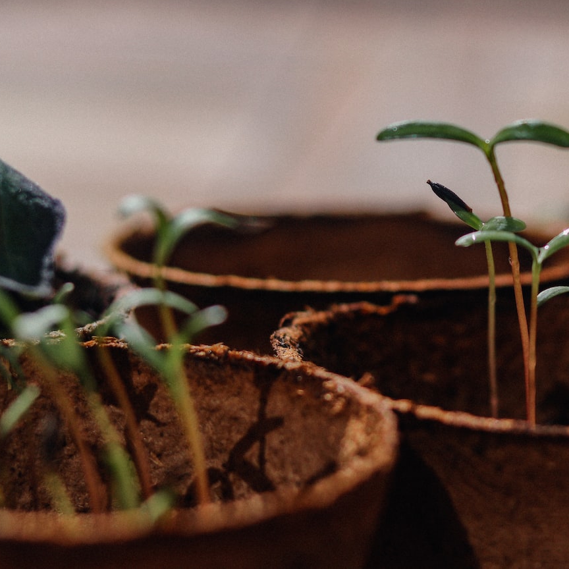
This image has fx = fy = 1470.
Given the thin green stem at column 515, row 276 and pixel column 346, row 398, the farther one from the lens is the thin green stem at column 515, row 276.
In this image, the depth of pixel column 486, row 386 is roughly 23.8 cm.
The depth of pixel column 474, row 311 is 23.3 cm.
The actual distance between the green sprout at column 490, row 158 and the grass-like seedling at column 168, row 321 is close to 4.7 cm.
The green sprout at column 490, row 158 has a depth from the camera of 19.6 cm.
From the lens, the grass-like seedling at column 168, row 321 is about 18.3 cm away.
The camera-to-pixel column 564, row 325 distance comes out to 23.8 cm.
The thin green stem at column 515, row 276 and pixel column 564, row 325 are 3.2 cm apart.
